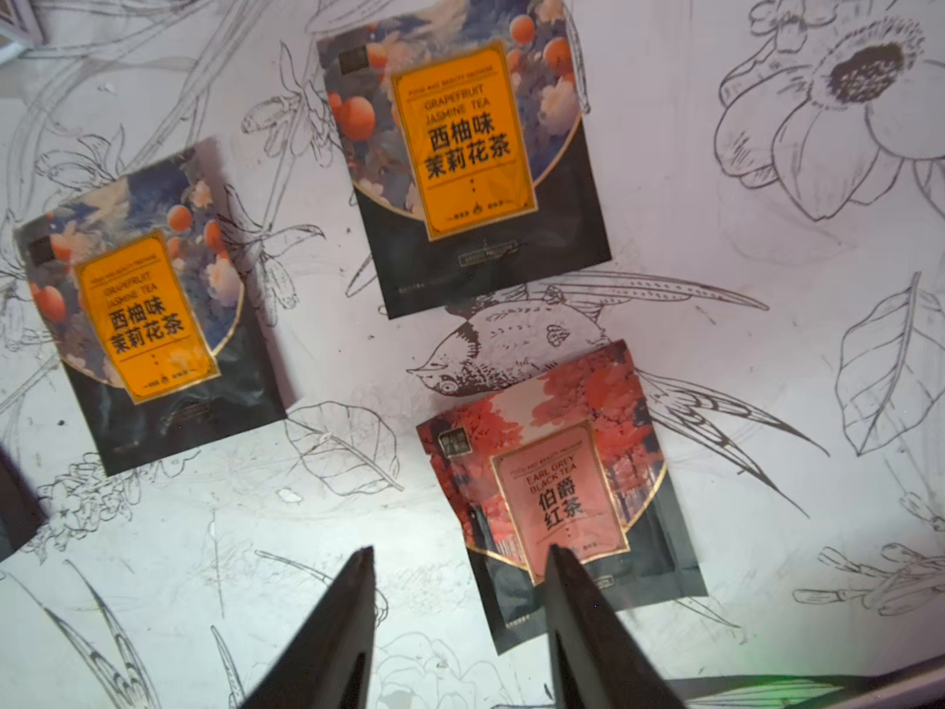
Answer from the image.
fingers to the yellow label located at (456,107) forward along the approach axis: 9 centimeters
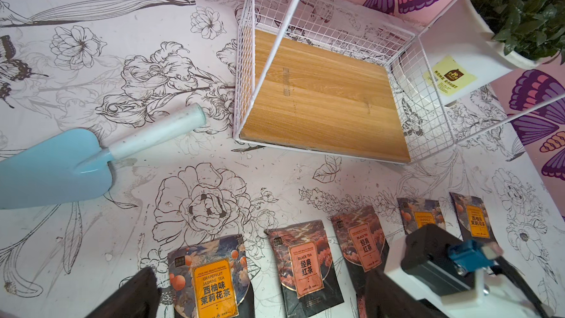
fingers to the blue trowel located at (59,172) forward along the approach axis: 11 centimeters
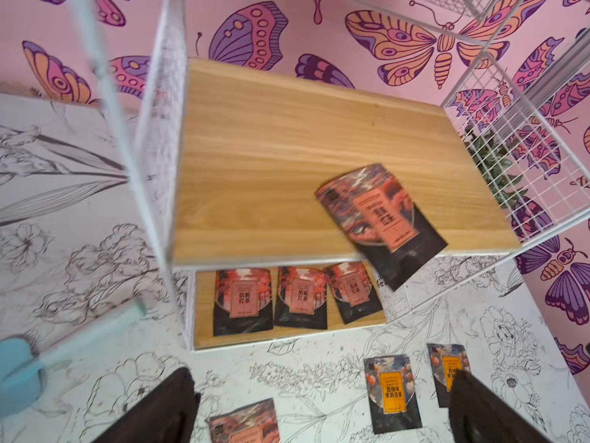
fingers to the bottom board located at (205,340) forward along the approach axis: 18 centimeters
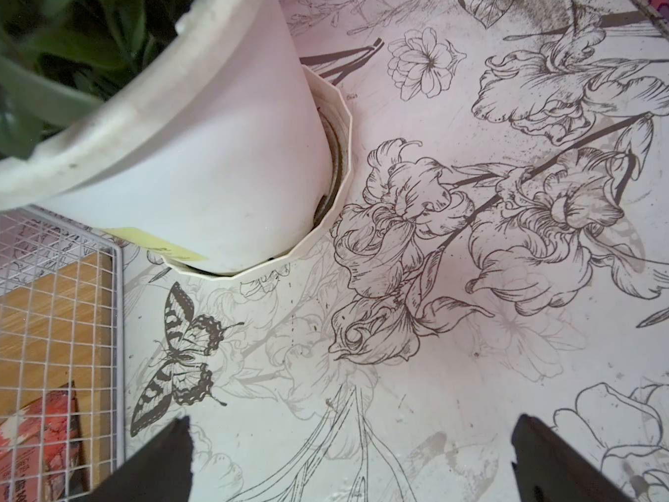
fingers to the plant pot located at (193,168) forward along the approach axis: 6 centimeters
